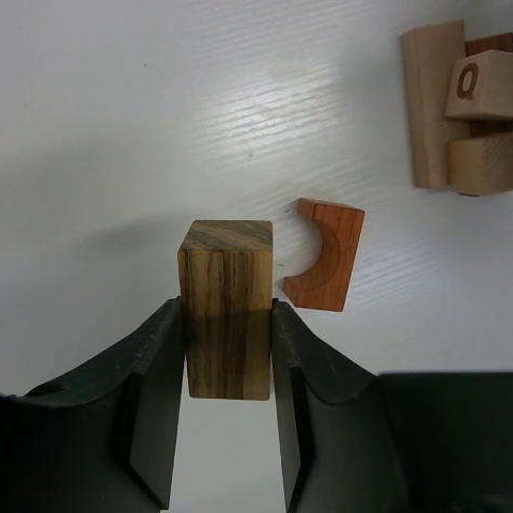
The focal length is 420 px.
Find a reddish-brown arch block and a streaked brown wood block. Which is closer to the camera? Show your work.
Reddish-brown arch block: pixel (320, 289), depth: about 23.9 cm
Streaked brown wood block: pixel (224, 255), depth: about 12.8 cm
Depths: 12.8 < 23.9
Closer to the camera: streaked brown wood block
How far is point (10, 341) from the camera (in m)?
0.242
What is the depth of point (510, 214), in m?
0.277
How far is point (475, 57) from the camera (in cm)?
21.5
